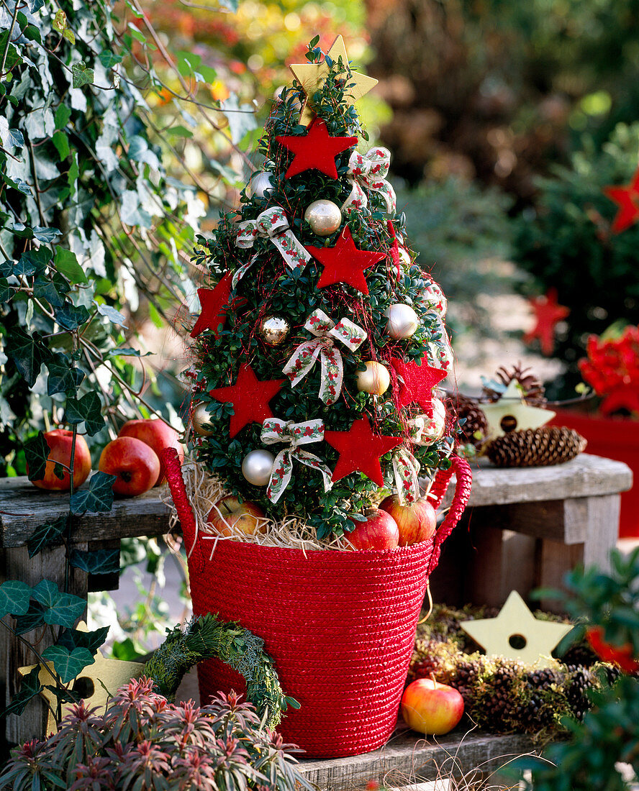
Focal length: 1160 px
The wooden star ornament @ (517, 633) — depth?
154.9 centimeters

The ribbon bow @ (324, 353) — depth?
123.5 centimeters

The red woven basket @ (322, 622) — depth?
126.4 centimeters

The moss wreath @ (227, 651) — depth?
123.8 centimeters

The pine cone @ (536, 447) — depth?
165.2 centimeters

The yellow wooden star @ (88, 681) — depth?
135.9 centimeters

